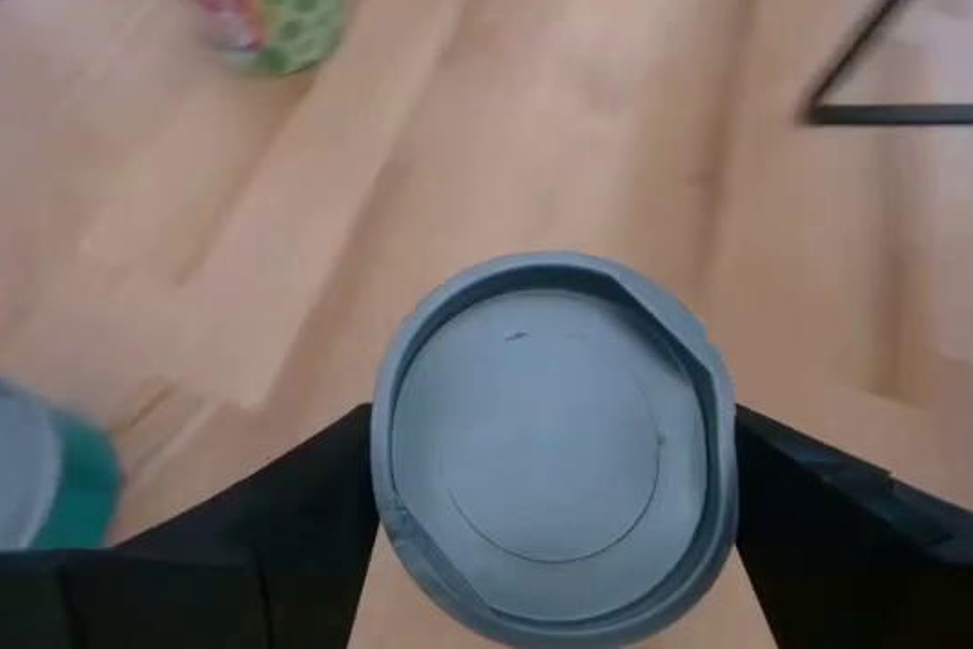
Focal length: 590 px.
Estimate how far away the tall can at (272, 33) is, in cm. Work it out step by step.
Actual size: about 5.7 cm
Opposite edges: (204, 33), (341, 33)
Size in the image = 341 - 204 = 137 px
Depth = focal length * actual size / size in the image = 590 * 5.7 / 137 = 24.5 cm
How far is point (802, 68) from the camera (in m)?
0.290
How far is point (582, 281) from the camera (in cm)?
10.5
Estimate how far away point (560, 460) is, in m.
0.099
